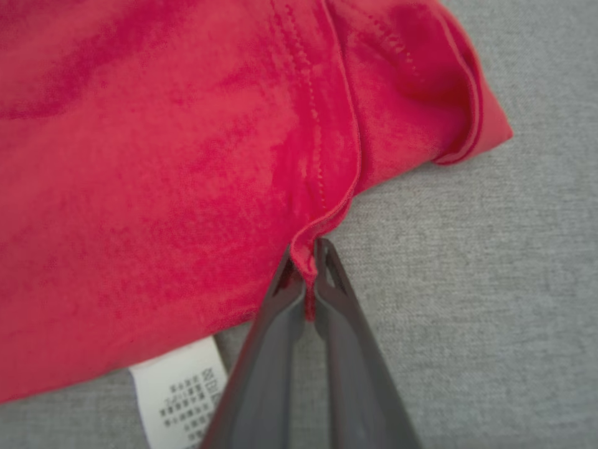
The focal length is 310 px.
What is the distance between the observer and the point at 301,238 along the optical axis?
3.46 inches

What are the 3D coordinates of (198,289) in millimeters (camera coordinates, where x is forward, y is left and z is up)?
(90, 29, -19)

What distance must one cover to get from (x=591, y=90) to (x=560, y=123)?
2.8 centimetres

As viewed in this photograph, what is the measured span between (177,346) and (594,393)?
0.416ft

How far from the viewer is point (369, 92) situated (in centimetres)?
10.4

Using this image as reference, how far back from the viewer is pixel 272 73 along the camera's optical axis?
0.351 feet

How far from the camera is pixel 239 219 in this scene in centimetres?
9.5

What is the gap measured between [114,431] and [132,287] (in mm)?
40

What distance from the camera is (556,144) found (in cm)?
11.7

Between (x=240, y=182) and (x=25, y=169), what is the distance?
6.7cm

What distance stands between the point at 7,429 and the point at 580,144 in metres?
0.216

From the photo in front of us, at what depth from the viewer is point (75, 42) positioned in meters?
0.100

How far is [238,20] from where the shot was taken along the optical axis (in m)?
0.111

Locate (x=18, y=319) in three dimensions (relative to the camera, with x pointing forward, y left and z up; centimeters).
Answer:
(8.4, 8.0, -2.7)

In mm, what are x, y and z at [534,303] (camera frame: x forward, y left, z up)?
(98, -76, -25)

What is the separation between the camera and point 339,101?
0.102 meters

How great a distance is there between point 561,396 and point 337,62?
0.127 metres

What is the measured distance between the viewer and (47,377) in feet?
0.273
